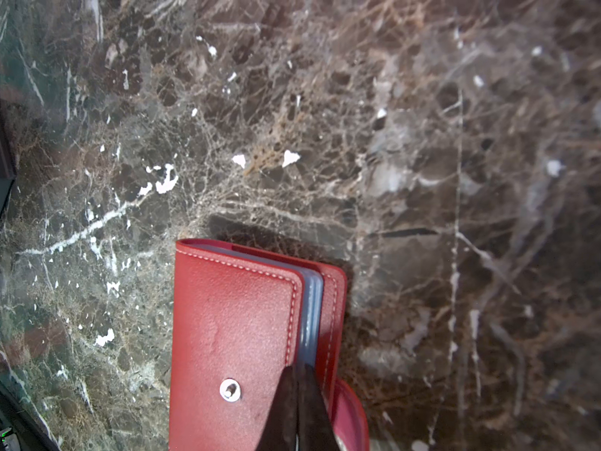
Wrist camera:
Checking the surface at column 130, row 296 against the surface at column 473, row 229, the one with less depth is the surface at column 473, row 229.
The distance separating the surface at column 473, row 229 and the surface at column 38, row 31 is roughly 36.7 cm.
In this image, the depth of the surface at column 38, row 31 is roughly 23.0 cm.
The camera sees the surface at column 373, row 323 at a depth of 9.3 cm.
The surface at column 522, row 192 and the surface at column 112, row 58 differ in depth, and the closer of them is the surface at column 522, row 192.
The straight-line distance between the surface at column 373, row 323 and the surface at column 233, row 146 is 9.6 cm.
